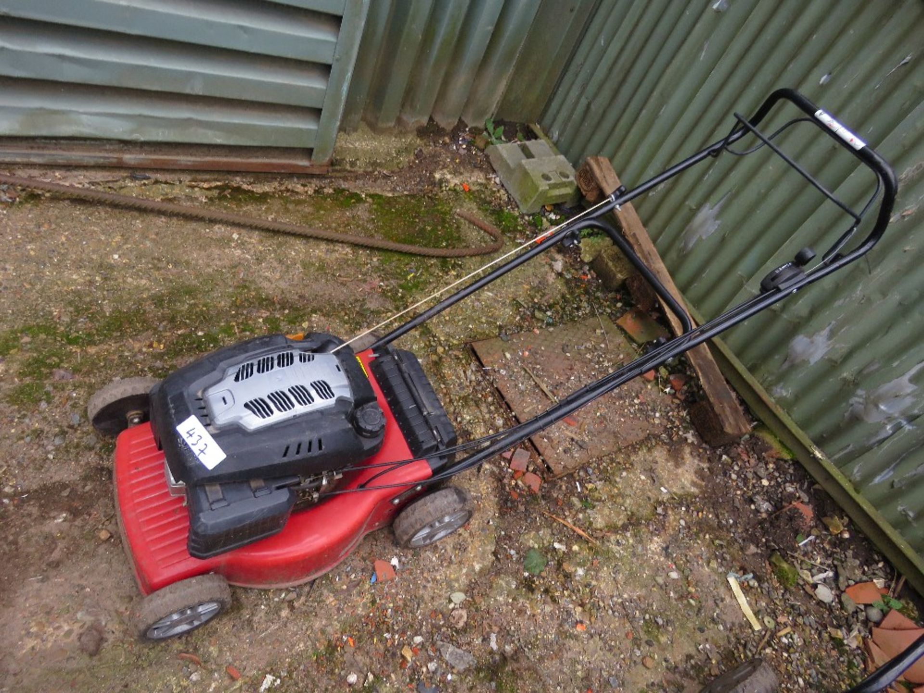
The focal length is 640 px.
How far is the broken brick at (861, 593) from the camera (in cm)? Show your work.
Edge pixels: (845, 593), (881, 589)
True span ~ 16.5 cm
Apparent span = sqrt((881 - 845)**2 + (593 - 589)**2) = 36 px
Depth = focal length * true span / apparent span = 640 * 16.5 / 36 = 293.3 cm
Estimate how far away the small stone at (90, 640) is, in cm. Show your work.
Edge pixels: (92, 622), (92, 656)
True span ~ 11.0 cm
Apparent span = 656 - 622 = 34 px
Depth = focal length * true span / apparent span = 640 * 11.0 / 34 = 207.1 cm
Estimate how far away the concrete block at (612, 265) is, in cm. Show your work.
Edge pixels: (598, 252), (624, 282)
True span ~ 22.8 cm
Apparent span = sqrt((624 - 598)**2 + (282 - 252)**2) = 40 px
Depth = focal length * true span / apparent span = 640 * 22.8 / 40 = 364.8 cm
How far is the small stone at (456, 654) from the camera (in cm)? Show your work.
Edge pixels: (436, 646), (474, 664)
True span ~ 15.3 cm
Apparent span = sqrt((474 - 436)**2 + (664 - 646)**2) = 42 px
Depth = focal length * true span / apparent span = 640 * 15.3 / 42 = 233.1 cm
